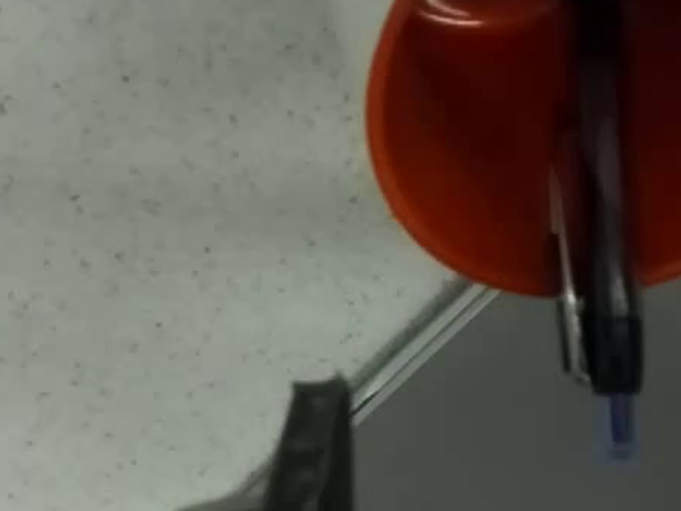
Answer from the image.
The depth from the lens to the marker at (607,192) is 7.4 inches.
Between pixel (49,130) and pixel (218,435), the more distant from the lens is pixel (218,435).
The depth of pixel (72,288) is 12.0 inches.
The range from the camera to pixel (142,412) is 13.3 inches.
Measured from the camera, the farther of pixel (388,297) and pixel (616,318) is pixel (388,297).
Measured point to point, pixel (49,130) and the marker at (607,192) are 5.6 inches apart.
